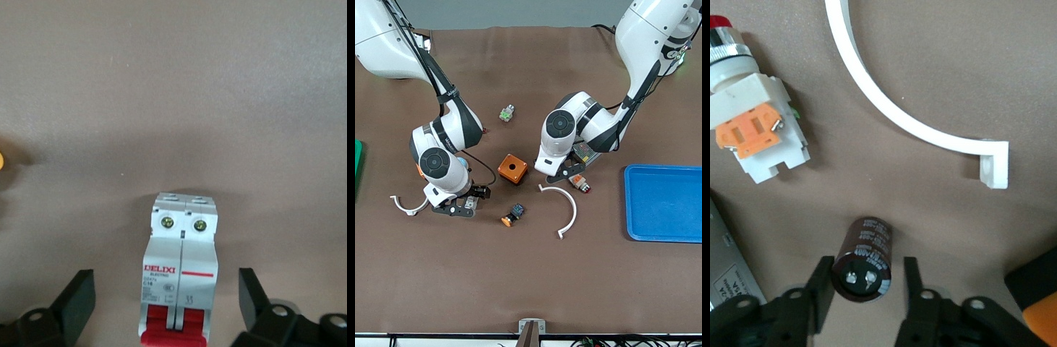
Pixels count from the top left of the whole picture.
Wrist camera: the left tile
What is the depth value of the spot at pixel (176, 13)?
16.8 cm
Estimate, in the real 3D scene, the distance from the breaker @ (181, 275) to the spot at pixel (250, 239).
8.0 cm
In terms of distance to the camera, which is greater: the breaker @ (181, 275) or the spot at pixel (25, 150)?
The spot at pixel (25, 150)
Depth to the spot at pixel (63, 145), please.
18.9 cm
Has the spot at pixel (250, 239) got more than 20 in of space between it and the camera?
No
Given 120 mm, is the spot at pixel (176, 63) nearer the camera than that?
No
